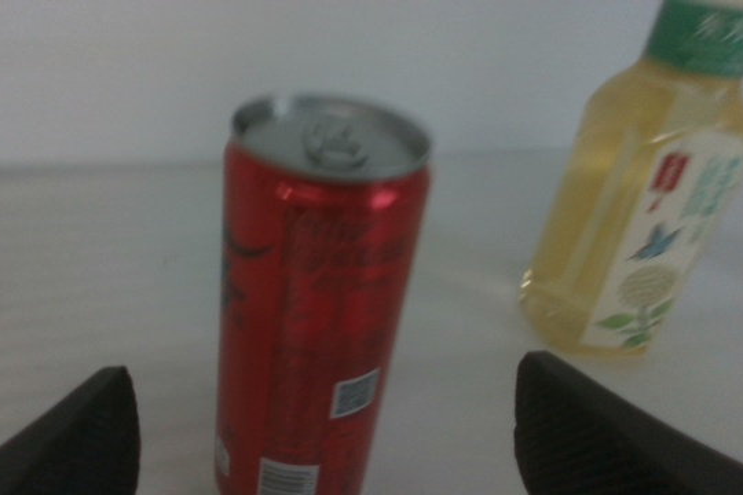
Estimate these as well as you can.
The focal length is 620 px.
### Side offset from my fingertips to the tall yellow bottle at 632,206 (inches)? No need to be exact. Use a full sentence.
Lining my fingers up with the tall yellow bottle at 632,206 takes a sideways move of 6 inches right.

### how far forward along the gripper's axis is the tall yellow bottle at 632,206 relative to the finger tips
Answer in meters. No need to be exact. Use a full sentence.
Only counting the approach direction, the tall yellow bottle at 632,206 is forward of the fingertip plane by 0.16 meters.

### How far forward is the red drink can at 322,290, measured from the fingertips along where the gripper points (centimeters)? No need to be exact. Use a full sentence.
The along-axis distance from the fingertips to the red drink can at 322,290 works out to 5 centimeters.

